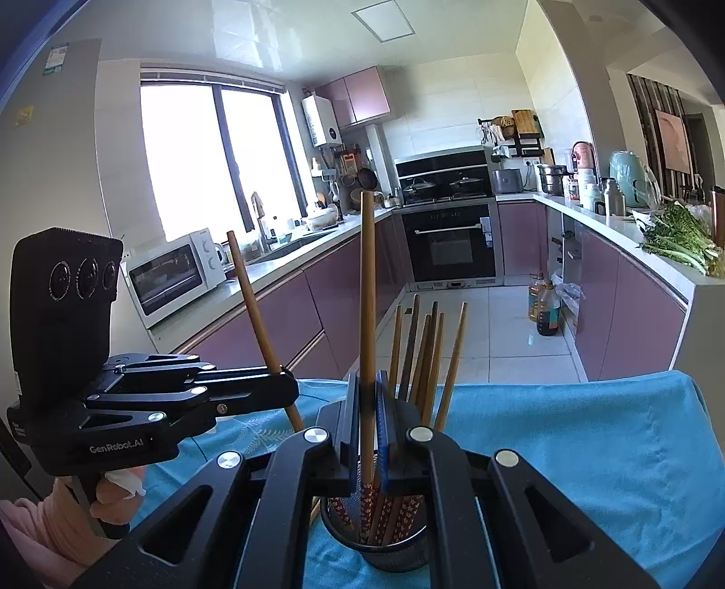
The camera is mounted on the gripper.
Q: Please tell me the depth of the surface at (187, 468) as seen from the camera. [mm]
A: 313 millimetres
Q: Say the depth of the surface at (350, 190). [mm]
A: 2638 millimetres
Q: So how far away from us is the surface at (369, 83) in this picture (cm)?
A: 197.6 centimetres
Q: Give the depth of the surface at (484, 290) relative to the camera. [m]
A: 2.243 metres
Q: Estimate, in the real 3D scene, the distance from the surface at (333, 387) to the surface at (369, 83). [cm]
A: 278.6 centimetres
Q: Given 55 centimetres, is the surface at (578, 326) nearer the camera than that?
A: no
